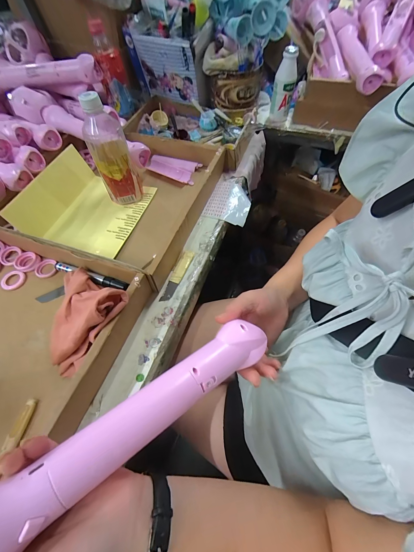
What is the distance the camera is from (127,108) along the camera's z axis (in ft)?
2.01

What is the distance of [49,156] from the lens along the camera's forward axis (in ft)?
1.72

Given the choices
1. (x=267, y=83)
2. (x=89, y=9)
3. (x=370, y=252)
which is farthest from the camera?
(x=267, y=83)

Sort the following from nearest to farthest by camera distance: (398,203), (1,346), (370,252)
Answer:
(398,203) < (370,252) < (1,346)

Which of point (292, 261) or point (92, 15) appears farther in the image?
point (92, 15)

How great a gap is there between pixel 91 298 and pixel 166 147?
408 millimetres

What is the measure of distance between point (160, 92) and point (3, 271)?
1.916ft

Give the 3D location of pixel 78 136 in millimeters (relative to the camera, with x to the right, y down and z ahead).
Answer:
(-292, -317, 552)

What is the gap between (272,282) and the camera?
13.41 inches

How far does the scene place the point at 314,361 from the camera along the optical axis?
0.747 feet

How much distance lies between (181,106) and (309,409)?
748 millimetres

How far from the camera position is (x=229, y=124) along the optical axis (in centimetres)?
63.2

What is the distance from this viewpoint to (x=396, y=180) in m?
0.21

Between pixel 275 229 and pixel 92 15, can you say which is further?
pixel 275 229

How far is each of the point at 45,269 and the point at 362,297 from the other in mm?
466

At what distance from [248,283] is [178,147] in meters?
0.73

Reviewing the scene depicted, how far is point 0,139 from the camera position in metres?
0.44

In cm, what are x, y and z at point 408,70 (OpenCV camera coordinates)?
(41.1, -42.0, 49.7)

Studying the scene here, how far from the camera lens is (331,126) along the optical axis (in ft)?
2.03

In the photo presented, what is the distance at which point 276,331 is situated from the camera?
1.060 feet

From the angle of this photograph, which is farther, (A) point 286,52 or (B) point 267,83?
(B) point 267,83

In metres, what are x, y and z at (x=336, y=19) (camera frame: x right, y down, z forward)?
(0.339, -0.671, 0.636)

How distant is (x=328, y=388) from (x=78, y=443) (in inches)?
7.89
